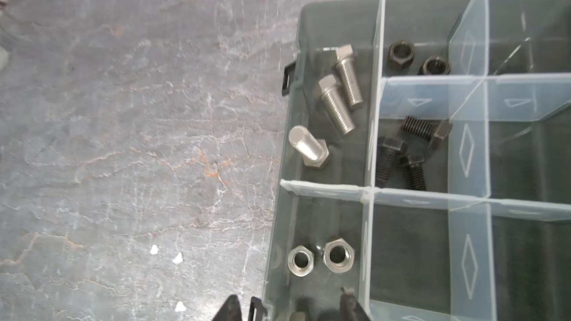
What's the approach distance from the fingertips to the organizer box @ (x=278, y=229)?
7.2 cm.
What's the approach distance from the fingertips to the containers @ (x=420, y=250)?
7.6 cm.
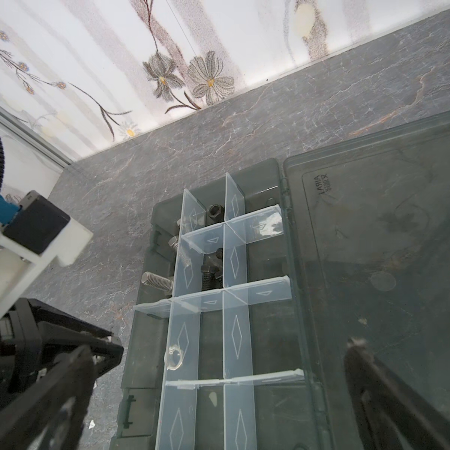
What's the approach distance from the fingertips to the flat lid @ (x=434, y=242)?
13.2 cm.
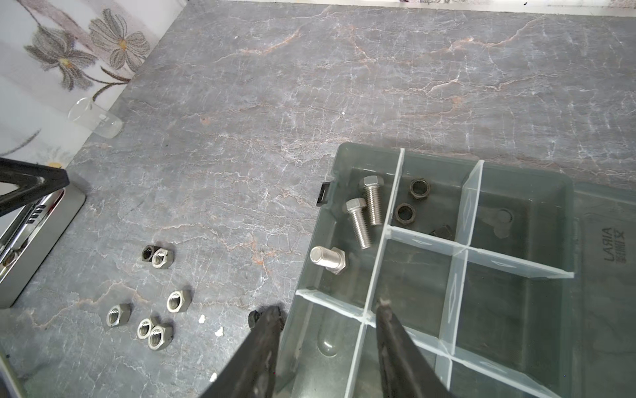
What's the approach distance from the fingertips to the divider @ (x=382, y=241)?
9.1 cm.
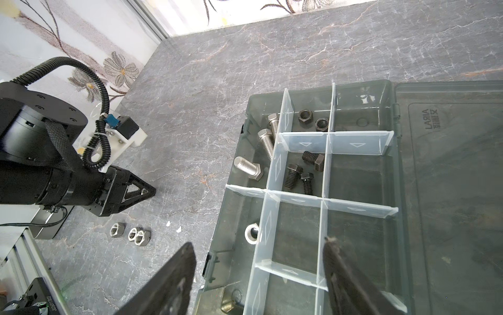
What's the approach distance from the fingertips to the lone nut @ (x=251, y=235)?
11.0 cm.
